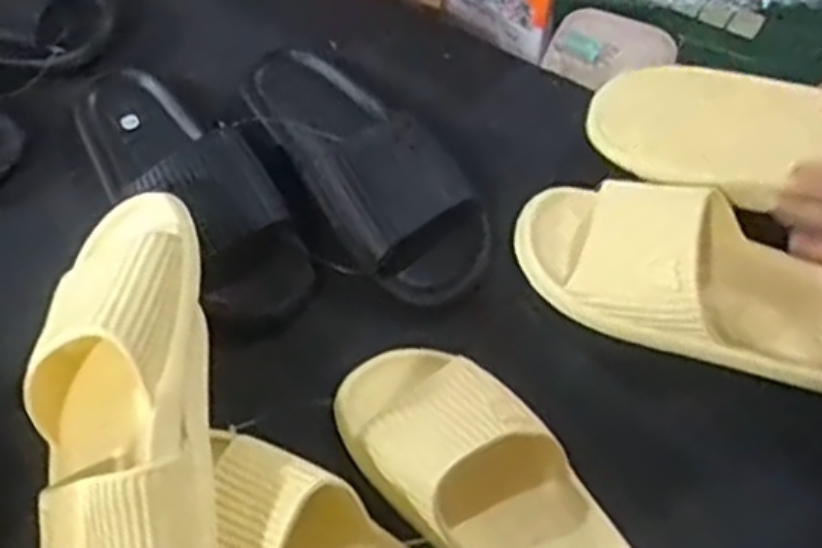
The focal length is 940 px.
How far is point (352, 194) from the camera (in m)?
0.693
